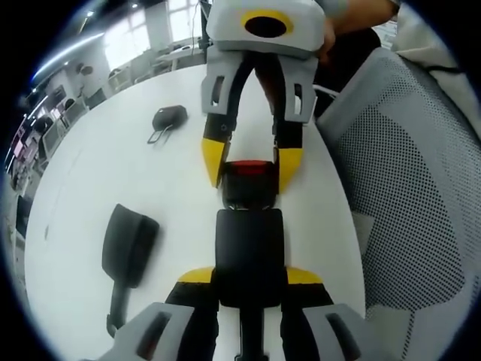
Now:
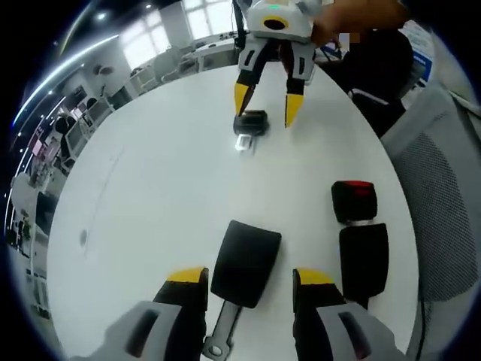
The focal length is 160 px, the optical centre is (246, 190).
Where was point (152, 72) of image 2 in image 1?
[128, 74]
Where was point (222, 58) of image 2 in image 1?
[193, 59]
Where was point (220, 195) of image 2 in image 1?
[125, 181]
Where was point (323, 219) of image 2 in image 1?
[207, 202]
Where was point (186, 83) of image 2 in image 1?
[143, 84]
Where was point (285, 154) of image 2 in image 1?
[189, 140]
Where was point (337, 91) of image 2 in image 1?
hidden
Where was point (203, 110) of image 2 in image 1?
[141, 108]
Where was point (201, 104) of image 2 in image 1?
[143, 103]
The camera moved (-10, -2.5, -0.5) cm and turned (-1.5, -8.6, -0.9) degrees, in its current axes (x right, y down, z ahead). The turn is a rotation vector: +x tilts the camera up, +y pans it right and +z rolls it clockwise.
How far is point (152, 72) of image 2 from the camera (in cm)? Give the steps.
In image 1: (128, 74)
Lens distortion: too large to triangulate
Estimated depth ~ 162.3 cm
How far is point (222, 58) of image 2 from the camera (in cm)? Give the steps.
In image 1: (193, 59)
Lens distortion: too large to triangulate
Estimated depth ~ 152.9 cm
